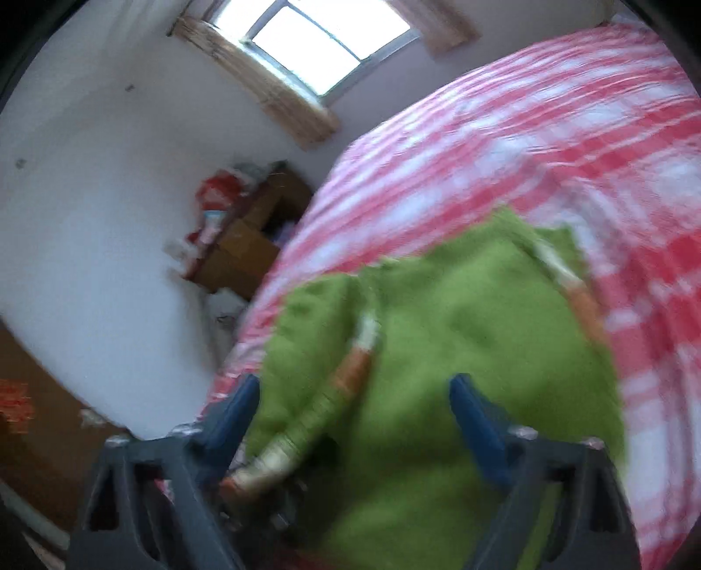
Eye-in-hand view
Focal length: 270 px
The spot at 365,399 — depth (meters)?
0.176 meters.

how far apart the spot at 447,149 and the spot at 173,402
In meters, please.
1.941 meters.

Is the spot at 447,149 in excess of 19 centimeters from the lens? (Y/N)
Y.

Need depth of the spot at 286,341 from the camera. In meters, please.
0.251 meters.

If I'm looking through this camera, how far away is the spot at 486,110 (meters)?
0.365 meters.

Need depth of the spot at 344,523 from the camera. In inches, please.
5.3 inches.

